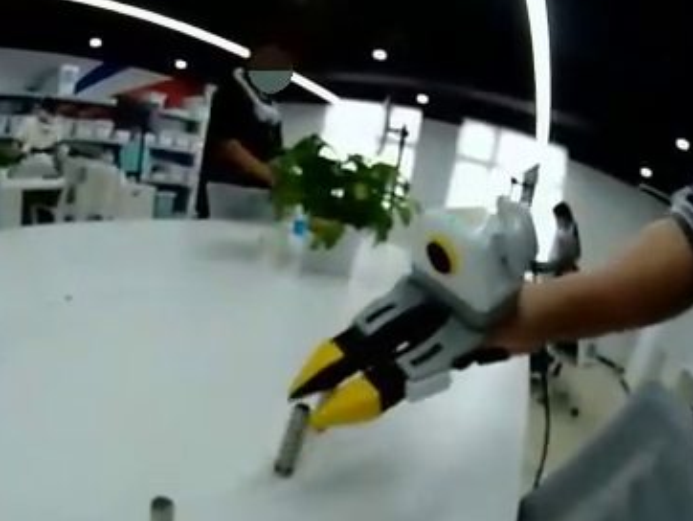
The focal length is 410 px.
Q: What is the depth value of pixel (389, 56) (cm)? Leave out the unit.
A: 455.7
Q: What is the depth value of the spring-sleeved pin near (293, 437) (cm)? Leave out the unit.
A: 25.8
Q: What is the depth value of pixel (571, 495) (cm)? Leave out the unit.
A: 26.8
